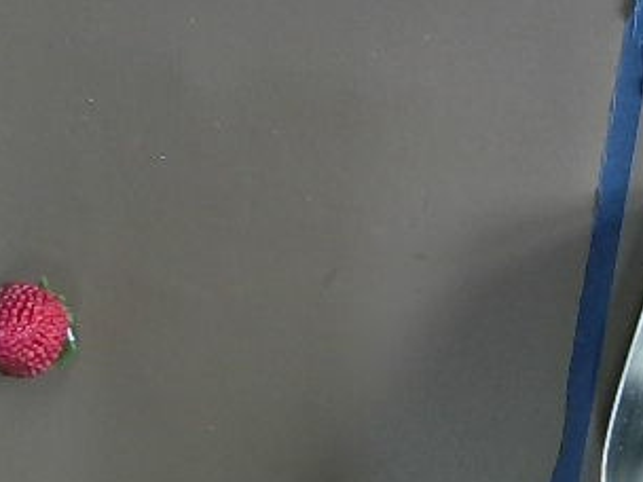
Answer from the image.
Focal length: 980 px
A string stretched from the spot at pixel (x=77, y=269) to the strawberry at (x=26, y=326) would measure 3.1 cm.
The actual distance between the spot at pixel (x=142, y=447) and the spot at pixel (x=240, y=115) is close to 12.4 cm.
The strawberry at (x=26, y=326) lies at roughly 33.3 cm from the camera.
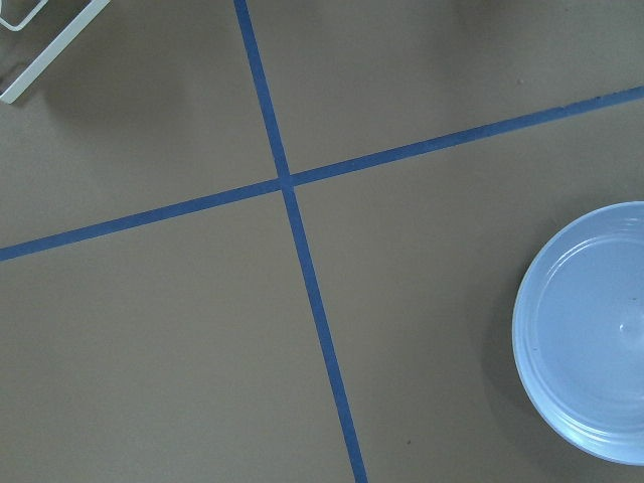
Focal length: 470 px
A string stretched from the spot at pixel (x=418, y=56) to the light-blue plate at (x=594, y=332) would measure 26.5 cm.
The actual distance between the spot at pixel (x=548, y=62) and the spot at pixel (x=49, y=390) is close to 48.6 cm.
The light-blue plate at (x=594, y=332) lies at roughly 37.6 cm from the camera.
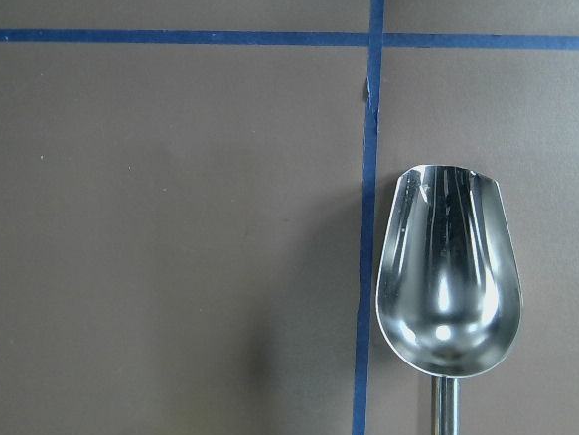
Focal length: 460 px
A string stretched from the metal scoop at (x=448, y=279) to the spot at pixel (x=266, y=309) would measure 13.7 cm.
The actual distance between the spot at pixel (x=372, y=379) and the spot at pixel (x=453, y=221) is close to 13.6 cm.
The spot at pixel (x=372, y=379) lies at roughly 35.5 cm from the camera.
